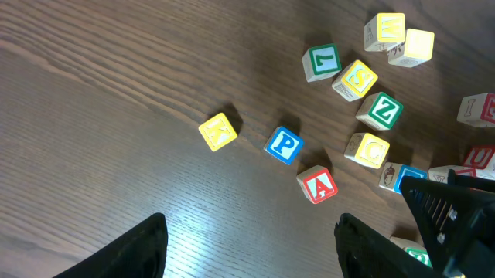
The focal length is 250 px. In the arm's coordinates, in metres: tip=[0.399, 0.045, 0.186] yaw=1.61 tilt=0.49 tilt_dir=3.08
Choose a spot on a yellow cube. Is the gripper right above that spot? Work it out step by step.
Yellow cube: pixel (217, 130)
Where the gripper would land: (239, 173)
Error right in the picture: about -0.023 m
Error up in the picture: about 0.047 m
Picture right, in the arm's axes = (cos(yaw), sin(yaw)) = (cos(1.61), sin(1.61)) = (-0.039, 0.999)
Picture up, in the arm's axes = (-sin(yaw), cos(yaw)) = (-0.999, -0.039)
Move = error right * picture right + error up * picture up = -0.023 * (-0.039, 0.999) + 0.047 * (-0.999, -0.039) = (-0.046, -0.025) m
Goal = tip + move = (0.399, 0.045) + (-0.046, -0.025) = (0.353, 0.020) m
Length of the move = sqrt((-0.046)^2 + (-0.025)^2) = 0.052 m
Lined up (within 0.02 m)? 0.052 >= 0.02, so no
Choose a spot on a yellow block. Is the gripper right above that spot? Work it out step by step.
Yellow block: pixel (360, 78)
Where the gripper would land: (239, 173)
Error right in the picture: about 0.125 m
Error up in the picture: about 0.104 m
Picture right, in the arm's axes = (cos(yaw), sin(yaw)) = (cos(1.61), sin(1.61)) = (-0.039, 0.999)
Picture up, in the arm's axes = (-sin(yaw), cos(yaw)) = (-0.999, -0.039)
Move = error right * picture right + error up * picture up = 0.125 * (-0.039, 0.999) + 0.104 * (-0.999, -0.039) = (-0.109, 0.121) m
Goal = tip + move = (0.399, 0.045) + (-0.109, 0.121) = (0.290, 0.166) m
Length of the move = sqrt((-0.109)^2 + 0.121^2) = 0.163 m
Lined up (within 0.02 m)? 0.163 >= 0.02, so no
